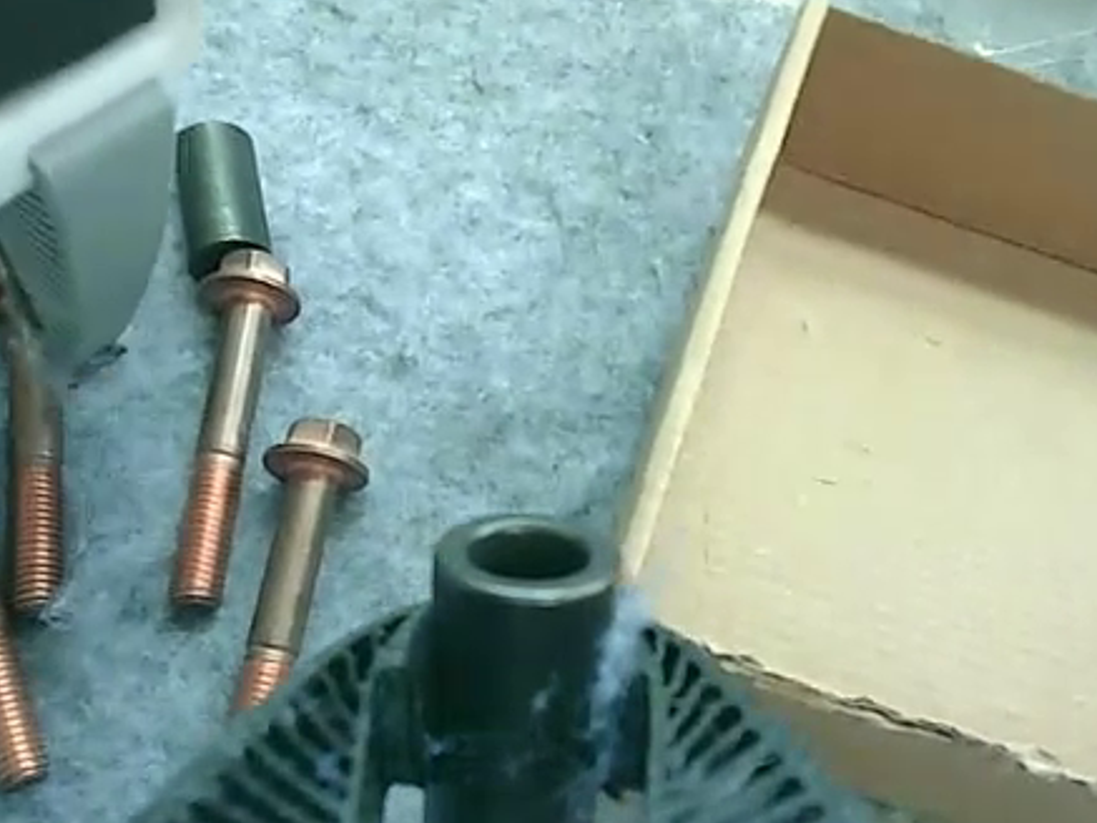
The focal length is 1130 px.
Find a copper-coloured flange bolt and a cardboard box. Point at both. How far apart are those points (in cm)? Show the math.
Copper-coloured flange bolt: pixel (244, 292), depth ≈ 23.4 cm
Cardboard box: pixel (992, 488), depth ≈ 25.3 cm
Gap in the image plane ≈ 16.7 cm
Depth gap = 25.3 - 23.4 = 1.9 cm
Total distance = sqrt(gap in the image plane^2 + depth gap^2) = sqrt(16.7^2 + 1.9^2) = 16.8 cm
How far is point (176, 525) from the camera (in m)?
0.221
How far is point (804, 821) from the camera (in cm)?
9.2
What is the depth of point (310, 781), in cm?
9.5
